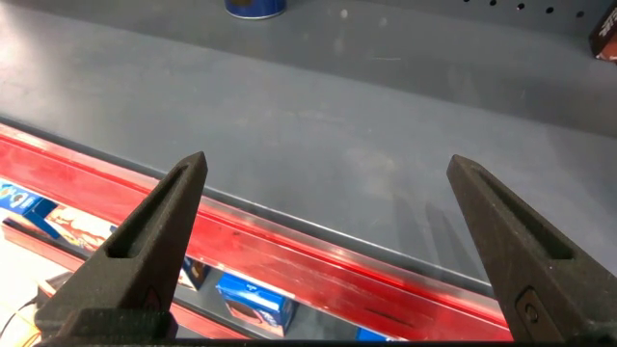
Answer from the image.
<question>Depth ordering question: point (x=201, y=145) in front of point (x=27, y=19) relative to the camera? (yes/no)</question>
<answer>yes</answer>
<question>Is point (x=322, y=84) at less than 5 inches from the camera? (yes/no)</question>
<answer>no</answer>
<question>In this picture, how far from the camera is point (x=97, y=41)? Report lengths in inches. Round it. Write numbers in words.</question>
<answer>eleven inches</answer>
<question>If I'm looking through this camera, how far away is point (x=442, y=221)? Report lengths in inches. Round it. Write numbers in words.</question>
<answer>six inches</answer>
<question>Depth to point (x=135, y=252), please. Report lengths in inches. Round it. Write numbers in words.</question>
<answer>three inches</answer>
